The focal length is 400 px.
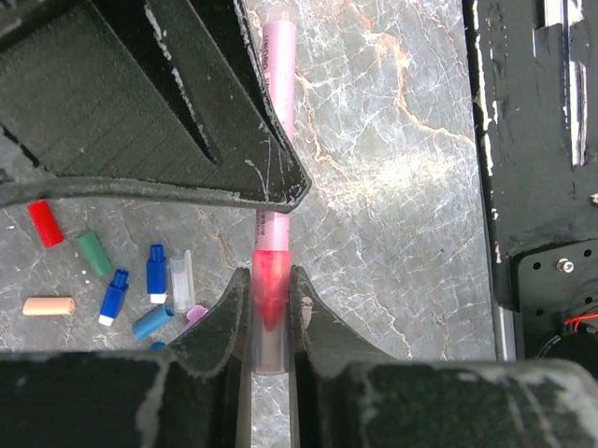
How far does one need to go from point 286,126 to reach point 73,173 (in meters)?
0.072

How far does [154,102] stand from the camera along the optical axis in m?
0.087

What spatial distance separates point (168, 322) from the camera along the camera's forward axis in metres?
0.294

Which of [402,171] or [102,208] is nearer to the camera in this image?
[102,208]

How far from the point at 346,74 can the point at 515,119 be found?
0.125m

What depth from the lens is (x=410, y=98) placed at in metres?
0.276

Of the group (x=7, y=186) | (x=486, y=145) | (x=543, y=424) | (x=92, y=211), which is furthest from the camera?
(x=486, y=145)

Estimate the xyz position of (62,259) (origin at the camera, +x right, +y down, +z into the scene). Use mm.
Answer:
(-165, 25, 272)

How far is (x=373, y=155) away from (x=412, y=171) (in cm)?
3.1

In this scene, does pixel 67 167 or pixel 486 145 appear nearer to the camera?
pixel 67 167

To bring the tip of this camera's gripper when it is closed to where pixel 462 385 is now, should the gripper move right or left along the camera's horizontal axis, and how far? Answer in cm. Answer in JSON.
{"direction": "right", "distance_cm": 2.3}

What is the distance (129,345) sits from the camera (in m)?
0.294

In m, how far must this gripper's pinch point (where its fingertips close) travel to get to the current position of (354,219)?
0.154

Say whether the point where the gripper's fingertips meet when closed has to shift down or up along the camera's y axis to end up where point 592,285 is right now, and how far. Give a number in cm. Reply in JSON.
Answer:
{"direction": "down", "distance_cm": 2.9}

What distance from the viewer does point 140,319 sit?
0.939ft

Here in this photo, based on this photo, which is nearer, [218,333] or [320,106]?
[218,333]

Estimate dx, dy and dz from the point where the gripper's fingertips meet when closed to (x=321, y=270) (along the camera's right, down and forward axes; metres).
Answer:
(0.026, 0.015, 0.150)

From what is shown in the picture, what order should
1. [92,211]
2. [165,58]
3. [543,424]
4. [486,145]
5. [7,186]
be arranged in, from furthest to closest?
1. [486,145]
2. [92,211]
3. [165,58]
4. [7,186]
5. [543,424]

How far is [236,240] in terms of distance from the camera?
0.285 metres

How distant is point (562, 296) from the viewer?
0.323m

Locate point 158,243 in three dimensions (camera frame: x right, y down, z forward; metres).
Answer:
(-0.099, 0.013, 0.278)

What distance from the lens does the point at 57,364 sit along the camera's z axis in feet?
0.107

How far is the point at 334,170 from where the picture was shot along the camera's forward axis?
0.924 ft

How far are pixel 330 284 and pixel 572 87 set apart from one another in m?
0.216

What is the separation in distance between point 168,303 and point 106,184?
23.2 cm

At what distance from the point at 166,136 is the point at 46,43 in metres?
0.029

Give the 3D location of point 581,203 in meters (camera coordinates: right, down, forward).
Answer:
(0.209, -0.015, 0.309)
